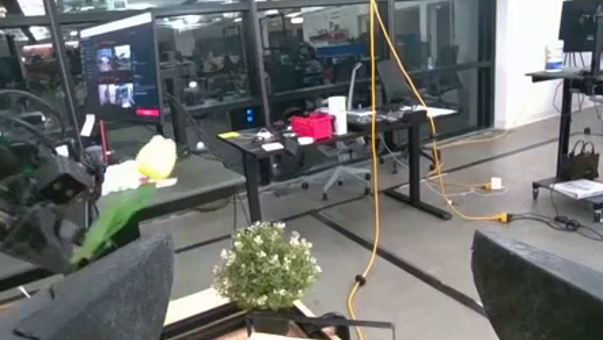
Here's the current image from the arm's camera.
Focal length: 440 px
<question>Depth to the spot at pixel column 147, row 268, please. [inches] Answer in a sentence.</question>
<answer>The spot at pixel column 147, row 268 is at a depth of 3.5 inches.</answer>
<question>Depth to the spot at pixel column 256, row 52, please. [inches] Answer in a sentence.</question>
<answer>The spot at pixel column 256, row 52 is at a depth of 144.8 inches.</answer>
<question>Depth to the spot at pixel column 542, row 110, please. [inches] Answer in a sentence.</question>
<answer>The spot at pixel column 542, row 110 is at a depth of 218.3 inches.</answer>
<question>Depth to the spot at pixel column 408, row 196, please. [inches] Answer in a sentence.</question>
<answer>The spot at pixel column 408, row 196 is at a depth of 141.3 inches.</answer>
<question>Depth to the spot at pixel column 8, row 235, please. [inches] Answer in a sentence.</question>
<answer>The spot at pixel column 8, row 235 is at a depth of 17.2 inches.</answer>
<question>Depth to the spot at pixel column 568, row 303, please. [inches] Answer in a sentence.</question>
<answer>The spot at pixel column 568, row 303 is at a depth of 3.0 inches.</answer>
